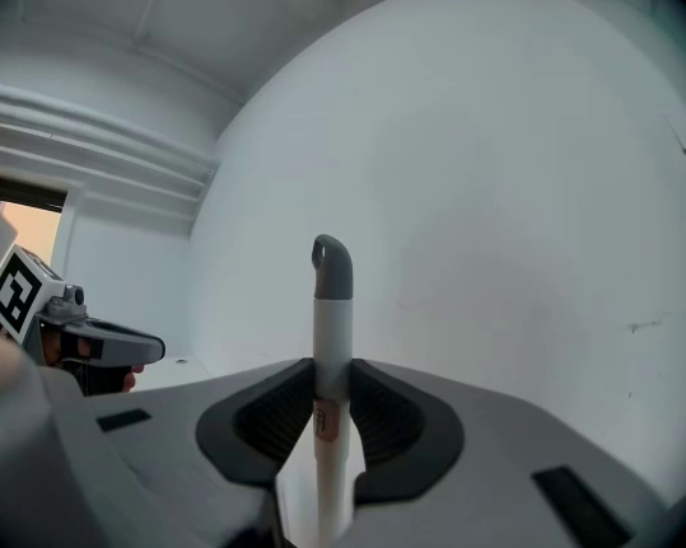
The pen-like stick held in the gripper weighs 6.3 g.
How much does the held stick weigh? 6.3 g
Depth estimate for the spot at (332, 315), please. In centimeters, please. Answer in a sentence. That's 9.9 centimetres.
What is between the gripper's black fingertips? A white stick with a grey tip
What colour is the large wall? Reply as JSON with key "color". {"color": "white"}
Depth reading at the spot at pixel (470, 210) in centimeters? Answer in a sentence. The camera is 26.2 centimetres from the spot at pixel (470, 210).
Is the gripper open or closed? Closed on an object
